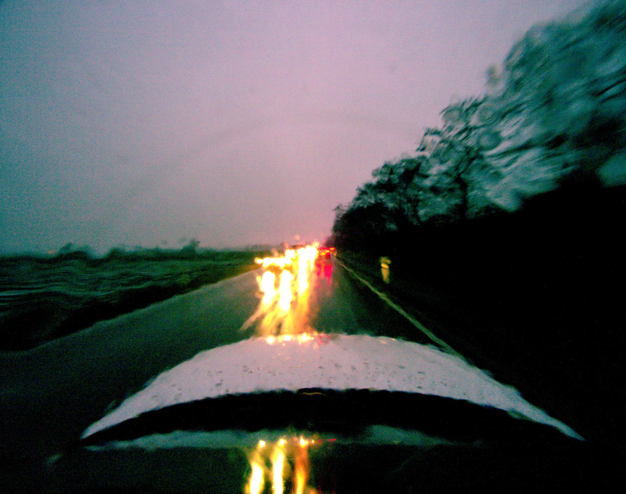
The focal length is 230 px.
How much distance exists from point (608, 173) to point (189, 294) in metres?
17.1

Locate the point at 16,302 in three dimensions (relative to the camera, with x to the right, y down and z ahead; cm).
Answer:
(-1636, 306, 1273)

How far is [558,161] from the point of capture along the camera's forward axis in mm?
6031

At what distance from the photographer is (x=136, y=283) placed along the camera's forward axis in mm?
18815

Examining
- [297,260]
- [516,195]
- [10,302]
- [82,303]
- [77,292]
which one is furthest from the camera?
[297,260]

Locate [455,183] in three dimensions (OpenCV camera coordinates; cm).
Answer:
(831, -366, 1406)

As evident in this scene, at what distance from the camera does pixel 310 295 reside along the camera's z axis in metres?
7.47

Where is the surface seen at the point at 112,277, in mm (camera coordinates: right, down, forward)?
(-21405, 3263, 24504)

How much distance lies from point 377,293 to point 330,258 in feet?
53.9

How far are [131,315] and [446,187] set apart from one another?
51.6ft

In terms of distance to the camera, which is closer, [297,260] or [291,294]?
[291,294]

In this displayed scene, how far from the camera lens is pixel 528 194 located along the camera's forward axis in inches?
373

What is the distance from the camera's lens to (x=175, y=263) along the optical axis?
391 inches

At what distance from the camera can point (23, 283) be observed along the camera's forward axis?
2276 centimetres

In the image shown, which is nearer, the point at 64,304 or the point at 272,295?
the point at 272,295

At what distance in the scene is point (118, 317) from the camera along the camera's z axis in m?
6.13

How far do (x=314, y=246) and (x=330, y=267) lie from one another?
107 inches

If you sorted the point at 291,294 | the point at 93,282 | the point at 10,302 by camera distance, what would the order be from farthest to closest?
1. the point at 93,282
2. the point at 10,302
3. the point at 291,294

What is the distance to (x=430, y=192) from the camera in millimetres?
16189

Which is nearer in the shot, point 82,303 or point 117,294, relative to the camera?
point 82,303

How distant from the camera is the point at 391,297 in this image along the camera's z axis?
291 inches

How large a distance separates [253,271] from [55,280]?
2283 cm

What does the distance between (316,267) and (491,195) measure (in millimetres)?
15444
